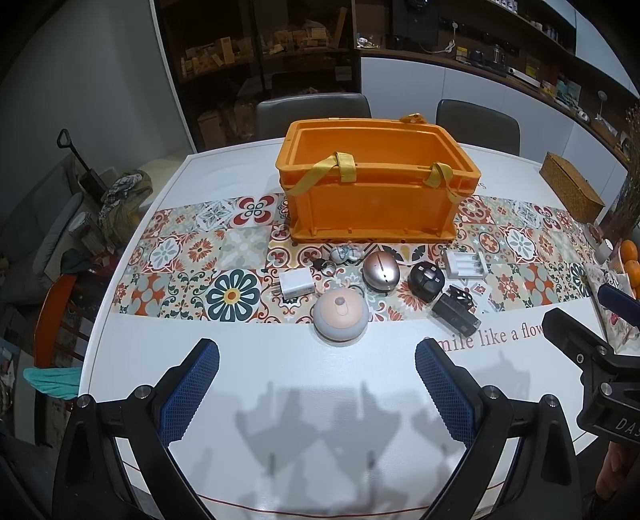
Q1. If you need the shorter item, which of the orange crate seen at (372, 200) or the round pink gadget should you not choose?
A1. the orange crate

Q2. If a lid made to fit the round pink gadget were put over the orange crate seen at (372, 200), would it be too small?
A2. yes

